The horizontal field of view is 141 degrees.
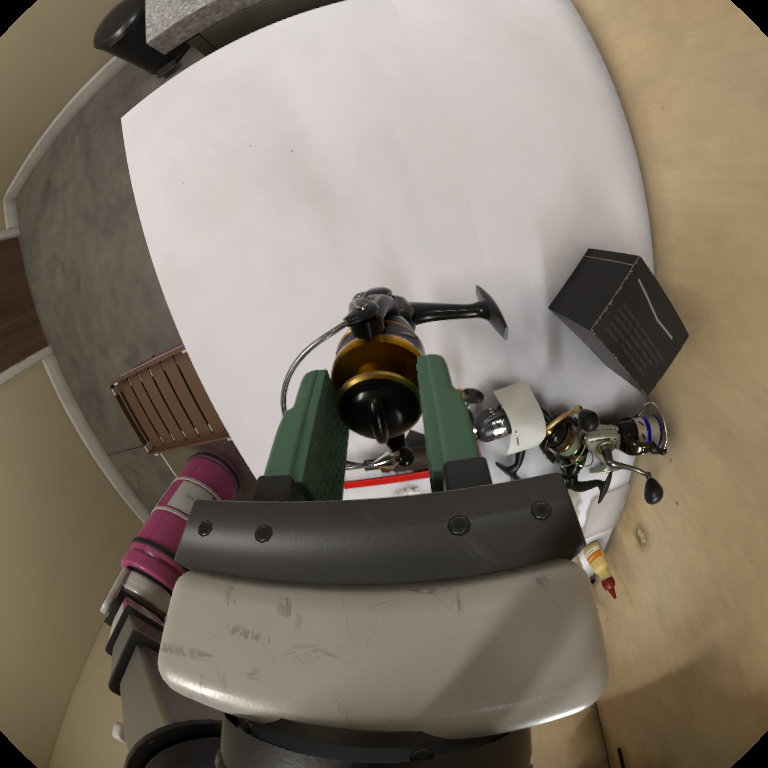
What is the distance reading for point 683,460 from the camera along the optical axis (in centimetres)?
26.4

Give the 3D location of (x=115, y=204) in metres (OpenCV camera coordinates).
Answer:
(-1.154, -0.771, 0.823)

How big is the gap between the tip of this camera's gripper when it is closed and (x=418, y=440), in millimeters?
248

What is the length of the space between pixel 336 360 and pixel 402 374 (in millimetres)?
29

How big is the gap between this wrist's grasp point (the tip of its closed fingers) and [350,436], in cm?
24.5

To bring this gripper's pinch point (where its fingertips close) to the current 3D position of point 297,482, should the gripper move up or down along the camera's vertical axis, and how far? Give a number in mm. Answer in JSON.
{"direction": "down", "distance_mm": 22}

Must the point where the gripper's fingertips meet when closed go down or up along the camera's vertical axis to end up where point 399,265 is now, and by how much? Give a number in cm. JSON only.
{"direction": "up", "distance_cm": 11.8}

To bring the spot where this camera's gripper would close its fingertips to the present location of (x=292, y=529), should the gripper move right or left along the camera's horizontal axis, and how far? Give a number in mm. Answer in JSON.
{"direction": "left", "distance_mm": 18}

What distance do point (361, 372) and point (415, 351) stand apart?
0.079 feet

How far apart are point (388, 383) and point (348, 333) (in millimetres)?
40

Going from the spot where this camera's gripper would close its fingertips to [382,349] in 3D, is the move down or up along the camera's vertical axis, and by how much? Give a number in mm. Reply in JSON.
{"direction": "up", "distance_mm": 20}

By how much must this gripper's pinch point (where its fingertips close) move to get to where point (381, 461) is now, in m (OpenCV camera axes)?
(0.001, 0.031, 0.013)

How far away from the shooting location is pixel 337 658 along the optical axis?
0.04 m

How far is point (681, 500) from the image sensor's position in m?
0.26

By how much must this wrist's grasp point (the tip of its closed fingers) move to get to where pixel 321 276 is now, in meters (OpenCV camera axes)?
(-0.059, -0.110, 0.156)

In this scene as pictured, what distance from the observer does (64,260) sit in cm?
90.0

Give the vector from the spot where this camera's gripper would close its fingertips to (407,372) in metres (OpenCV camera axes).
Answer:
(0.012, -0.011, 0.003)

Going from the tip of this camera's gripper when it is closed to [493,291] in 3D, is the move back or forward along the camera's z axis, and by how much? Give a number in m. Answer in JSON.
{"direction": "forward", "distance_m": 0.158}

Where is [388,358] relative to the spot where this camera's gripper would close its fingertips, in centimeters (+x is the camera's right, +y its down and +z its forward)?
(0.4, -1.6, -0.1)

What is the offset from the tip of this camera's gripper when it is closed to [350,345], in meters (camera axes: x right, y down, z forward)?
(-0.012, -0.022, -0.002)
